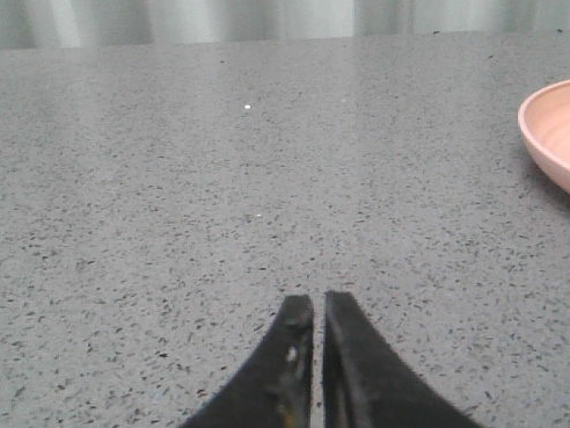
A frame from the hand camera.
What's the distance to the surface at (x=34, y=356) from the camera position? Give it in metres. Looks like 0.213 metres.
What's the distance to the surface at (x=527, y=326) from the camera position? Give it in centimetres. 20.5 centimetres from the camera.
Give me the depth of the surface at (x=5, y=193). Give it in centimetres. I'd say 33.0 centimetres.
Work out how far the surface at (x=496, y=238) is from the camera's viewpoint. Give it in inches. Maybe 10.0 inches.
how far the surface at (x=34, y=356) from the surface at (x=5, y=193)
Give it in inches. Around 5.8 inches, point to point.
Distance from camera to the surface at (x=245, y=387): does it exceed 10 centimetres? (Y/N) N
